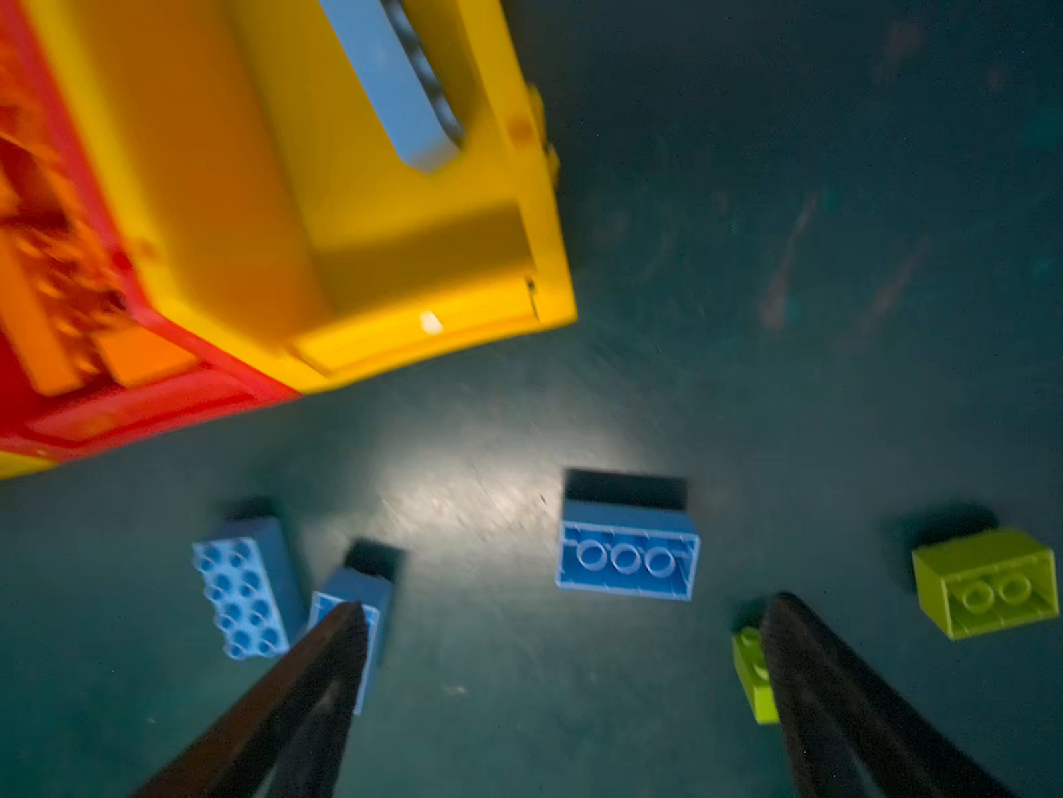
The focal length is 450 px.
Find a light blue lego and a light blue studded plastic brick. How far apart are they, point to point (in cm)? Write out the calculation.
Light blue lego: at (349, 586), depth ≈ 22.9 cm
Light blue studded plastic brick: at (628, 550), depth ≈ 21.7 cm
Offset in the image plane ≈ 14.2 cm
Depth offset = 22.9 - 21.7 = 1.2 cm
Straight-line distance = √(offset in the image plane² + depth offset²) = √(14.2² + 1.2²) = 14.3 cm
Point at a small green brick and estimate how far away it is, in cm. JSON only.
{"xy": [986, 577], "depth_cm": 21.2}
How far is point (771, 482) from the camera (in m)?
0.223
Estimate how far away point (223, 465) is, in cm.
23.3
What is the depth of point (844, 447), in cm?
21.8
